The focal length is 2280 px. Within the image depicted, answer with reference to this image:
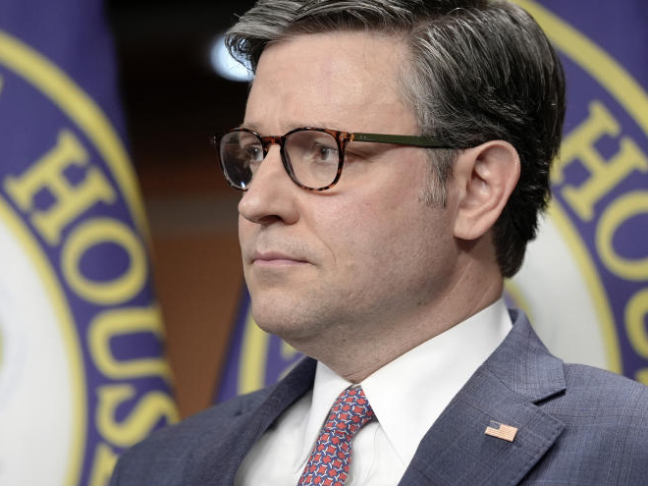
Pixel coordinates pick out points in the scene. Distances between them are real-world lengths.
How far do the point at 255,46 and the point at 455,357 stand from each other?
0.61 meters

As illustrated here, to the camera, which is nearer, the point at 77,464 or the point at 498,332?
the point at 498,332

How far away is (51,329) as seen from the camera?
4448mm

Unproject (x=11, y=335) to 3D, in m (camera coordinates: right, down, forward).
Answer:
(-0.61, 0.18, 4.42)

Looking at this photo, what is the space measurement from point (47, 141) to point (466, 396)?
75.2 inches

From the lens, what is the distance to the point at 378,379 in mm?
2958

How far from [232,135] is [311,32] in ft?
0.63

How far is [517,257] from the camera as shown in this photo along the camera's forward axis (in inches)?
129

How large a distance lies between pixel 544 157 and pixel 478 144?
0.87 ft

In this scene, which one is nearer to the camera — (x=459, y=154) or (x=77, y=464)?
(x=459, y=154)

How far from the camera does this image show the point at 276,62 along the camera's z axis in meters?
3.08

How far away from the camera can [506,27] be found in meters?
3.15

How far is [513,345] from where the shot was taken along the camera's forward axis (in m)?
2.99

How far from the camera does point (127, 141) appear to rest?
463 centimetres

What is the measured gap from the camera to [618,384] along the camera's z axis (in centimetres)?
285

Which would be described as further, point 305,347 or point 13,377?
point 13,377

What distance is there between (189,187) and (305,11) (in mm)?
3634

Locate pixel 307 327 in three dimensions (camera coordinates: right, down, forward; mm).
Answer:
(-20, 107, 2871)

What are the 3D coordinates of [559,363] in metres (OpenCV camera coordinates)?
(0.31, 0.16, 2.99)

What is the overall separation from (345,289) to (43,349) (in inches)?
66.4

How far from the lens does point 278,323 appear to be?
286 centimetres
